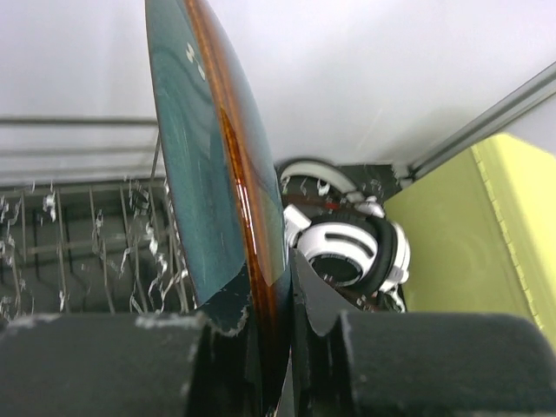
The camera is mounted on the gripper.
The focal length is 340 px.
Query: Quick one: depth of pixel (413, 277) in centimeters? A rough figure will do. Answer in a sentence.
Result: Pixel (413, 277) sits about 49 cm away.
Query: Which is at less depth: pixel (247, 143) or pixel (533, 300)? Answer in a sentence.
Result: The closer one is pixel (247, 143).
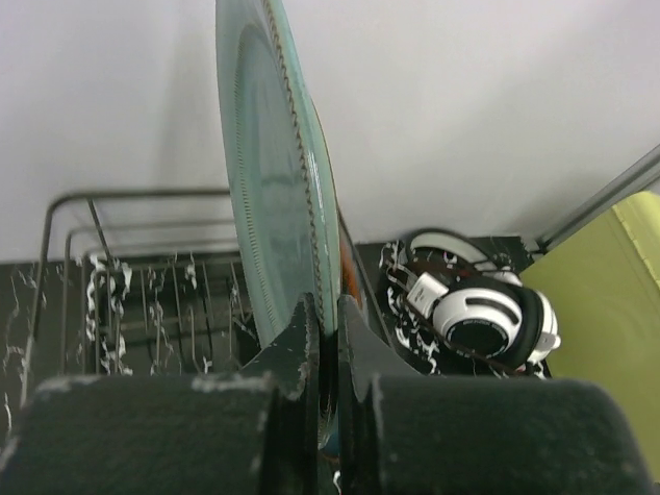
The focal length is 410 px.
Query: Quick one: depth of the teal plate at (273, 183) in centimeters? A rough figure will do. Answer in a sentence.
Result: The teal plate at (273, 183) sits about 19 cm away.
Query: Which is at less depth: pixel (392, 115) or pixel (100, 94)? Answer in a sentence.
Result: The closer one is pixel (100, 94).
